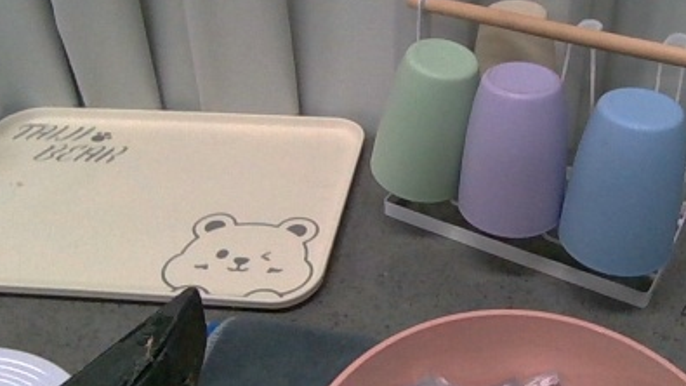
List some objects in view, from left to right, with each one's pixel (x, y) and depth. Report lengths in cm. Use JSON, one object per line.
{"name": "green cup", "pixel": [422, 126], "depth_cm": 49.3}
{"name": "beige cup", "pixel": [494, 46], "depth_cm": 56.3}
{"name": "purple cup", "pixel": [513, 169], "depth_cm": 46.4}

